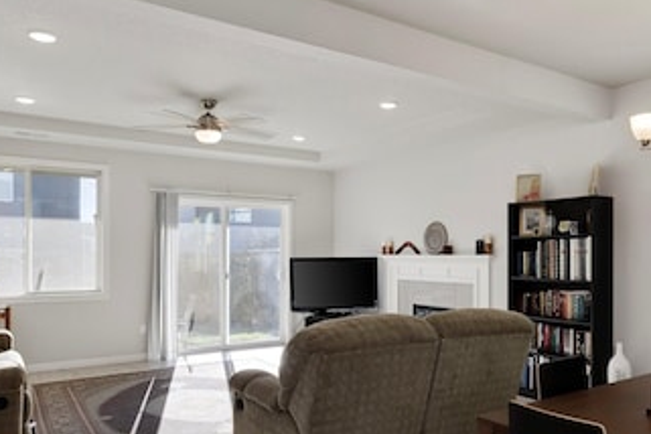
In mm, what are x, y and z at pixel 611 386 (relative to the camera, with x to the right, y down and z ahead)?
(1254, 741, 2327)

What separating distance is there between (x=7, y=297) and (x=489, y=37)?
18.3ft

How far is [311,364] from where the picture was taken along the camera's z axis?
2508 millimetres

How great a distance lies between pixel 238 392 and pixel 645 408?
199cm

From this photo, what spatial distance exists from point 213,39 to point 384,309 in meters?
4.41

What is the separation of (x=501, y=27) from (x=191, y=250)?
17.2ft

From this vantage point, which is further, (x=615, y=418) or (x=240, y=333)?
(x=240, y=333)

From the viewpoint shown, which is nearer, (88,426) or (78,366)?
(88,426)

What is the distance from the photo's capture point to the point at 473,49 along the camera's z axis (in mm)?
3779

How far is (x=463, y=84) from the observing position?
3.74m

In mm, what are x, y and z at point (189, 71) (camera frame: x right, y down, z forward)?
(-964, -1050, 4427)

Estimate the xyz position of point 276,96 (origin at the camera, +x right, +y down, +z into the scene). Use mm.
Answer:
(-382, -1014, 5031)

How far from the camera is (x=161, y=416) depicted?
4.60m

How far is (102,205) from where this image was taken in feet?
22.8

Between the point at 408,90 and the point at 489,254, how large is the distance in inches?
77.7

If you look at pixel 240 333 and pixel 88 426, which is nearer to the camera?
pixel 88 426

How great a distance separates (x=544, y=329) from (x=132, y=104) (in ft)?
13.6

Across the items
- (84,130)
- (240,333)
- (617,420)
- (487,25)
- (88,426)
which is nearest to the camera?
(617,420)

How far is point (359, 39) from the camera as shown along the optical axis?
331cm

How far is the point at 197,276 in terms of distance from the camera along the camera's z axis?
762 centimetres

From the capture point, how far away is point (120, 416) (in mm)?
4630

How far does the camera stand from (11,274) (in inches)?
257

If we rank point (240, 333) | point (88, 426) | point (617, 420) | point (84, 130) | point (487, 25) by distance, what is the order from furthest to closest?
point (240, 333)
point (84, 130)
point (88, 426)
point (487, 25)
point (617, 420)
